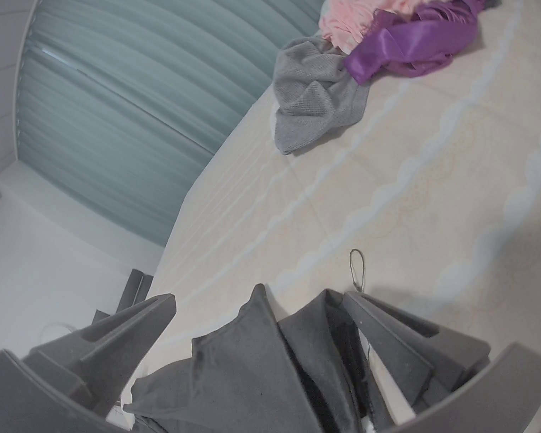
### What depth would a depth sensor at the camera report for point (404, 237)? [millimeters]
107

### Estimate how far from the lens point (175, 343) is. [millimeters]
285

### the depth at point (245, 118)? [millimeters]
913

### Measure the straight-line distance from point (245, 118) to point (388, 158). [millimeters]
941

